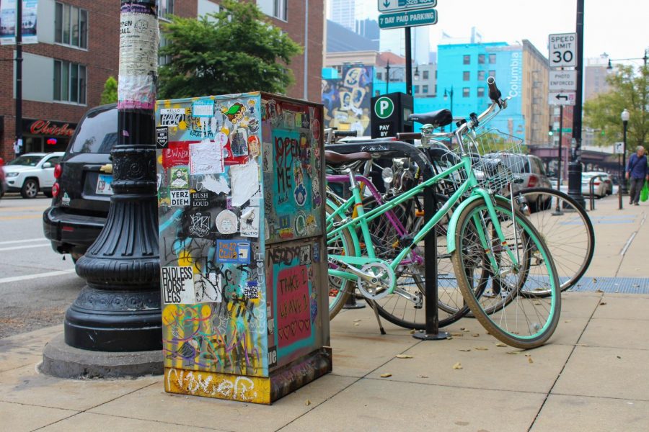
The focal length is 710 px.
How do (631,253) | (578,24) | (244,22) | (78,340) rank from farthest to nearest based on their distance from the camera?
1. (244,22)
2. (578,24)
3. (631,253)
4. (78,340)

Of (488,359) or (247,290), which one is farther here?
(488,359)

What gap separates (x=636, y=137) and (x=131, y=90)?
53.3m

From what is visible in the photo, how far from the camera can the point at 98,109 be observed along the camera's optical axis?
8.19 m

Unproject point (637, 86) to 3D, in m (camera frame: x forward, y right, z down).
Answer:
(50.34, 22.19, -9.17)

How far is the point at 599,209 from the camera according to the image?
2189 cm

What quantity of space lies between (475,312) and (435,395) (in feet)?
2.50

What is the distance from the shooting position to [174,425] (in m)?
3.47

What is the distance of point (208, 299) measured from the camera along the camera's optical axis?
3.82 metres

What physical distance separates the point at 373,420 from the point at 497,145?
2.54 meters

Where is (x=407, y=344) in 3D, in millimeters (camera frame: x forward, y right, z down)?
(4996, 585, 905)

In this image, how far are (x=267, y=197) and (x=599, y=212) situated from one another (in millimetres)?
18386

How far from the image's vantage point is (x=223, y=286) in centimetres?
378

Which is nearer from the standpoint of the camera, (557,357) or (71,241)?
(557,357)

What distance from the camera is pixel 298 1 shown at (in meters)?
53.1

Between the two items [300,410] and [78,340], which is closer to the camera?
[300,410]

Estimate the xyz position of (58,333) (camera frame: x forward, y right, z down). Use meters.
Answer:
(5.70, -2.14, 0.94)

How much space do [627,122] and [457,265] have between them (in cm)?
4882

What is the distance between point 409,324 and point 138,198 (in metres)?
2.19

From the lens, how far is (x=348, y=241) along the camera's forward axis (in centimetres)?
513

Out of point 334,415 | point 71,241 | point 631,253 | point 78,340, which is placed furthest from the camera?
point 631,253

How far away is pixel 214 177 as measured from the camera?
377 centimetres

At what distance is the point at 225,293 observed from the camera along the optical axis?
3770mm
